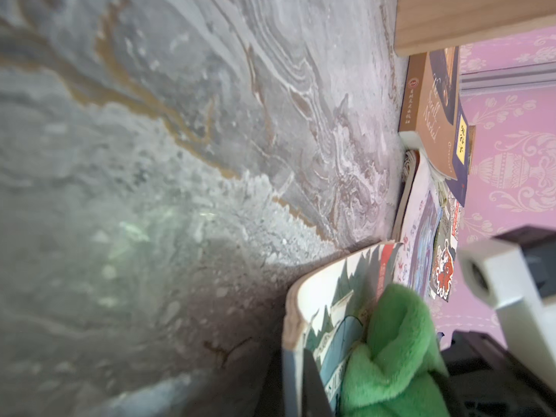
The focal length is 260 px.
Prompt: After exchanging the two side halves of this picture, would the left half contain the book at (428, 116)?
a. yes
b. no
Response: a

Prompt: Suppose a hand presses on the camera-view right side of the book and shoves it sideways; will the book go toward the gripper or away from the gripper?
a. toward the gripper
b. away from the gripper
Response: a

